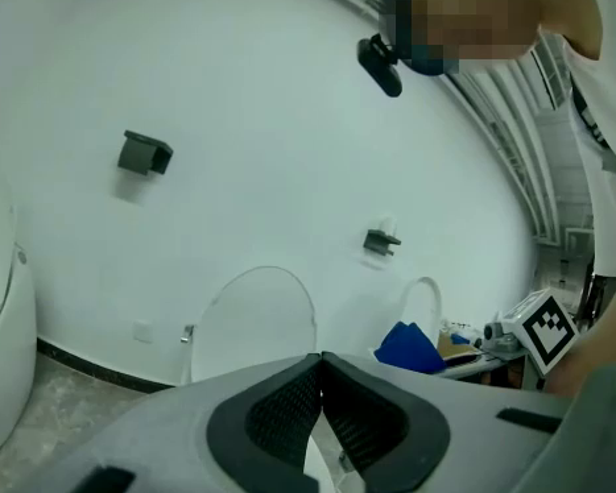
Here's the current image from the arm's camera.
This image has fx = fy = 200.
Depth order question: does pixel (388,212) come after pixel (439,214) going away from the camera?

no

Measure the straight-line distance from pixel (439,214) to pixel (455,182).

33.2 cm

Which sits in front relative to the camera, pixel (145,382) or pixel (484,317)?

pixel (145,382)

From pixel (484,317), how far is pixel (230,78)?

292.9 cm

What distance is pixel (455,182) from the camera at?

125.1 cm

